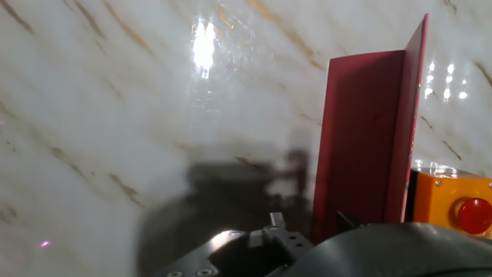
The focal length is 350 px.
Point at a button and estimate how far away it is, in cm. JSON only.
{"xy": [473, 214], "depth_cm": 37.6}
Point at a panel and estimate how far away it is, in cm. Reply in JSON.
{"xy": [367, 146], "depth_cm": 36.3}
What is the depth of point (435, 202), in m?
0.389
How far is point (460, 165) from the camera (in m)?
0.458
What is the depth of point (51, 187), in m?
0.400
